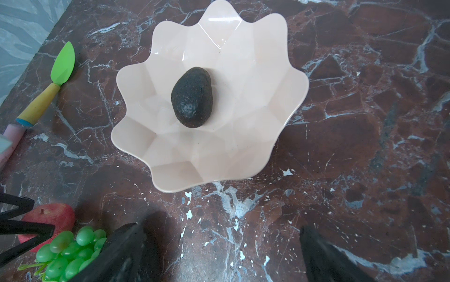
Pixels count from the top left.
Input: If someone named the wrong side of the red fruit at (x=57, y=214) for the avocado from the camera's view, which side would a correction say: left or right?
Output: right
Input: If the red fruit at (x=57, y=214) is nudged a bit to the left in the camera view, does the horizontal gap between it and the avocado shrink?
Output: no
